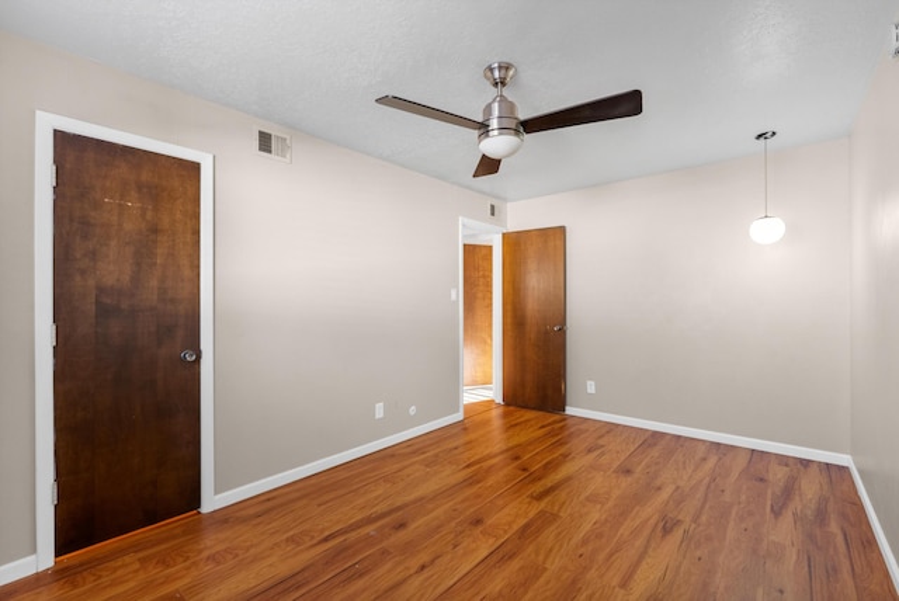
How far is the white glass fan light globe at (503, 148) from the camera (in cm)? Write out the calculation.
Opposite edges: (478, 147), (521, 147)
Real size: about 21.8 cm
Size in the image = 521 - 478 = 43 px
Focal length: about 410 px
Distance from the camera = focal length * real size / size in the image = 410 * 21.8 / 43 = 207.9 cm
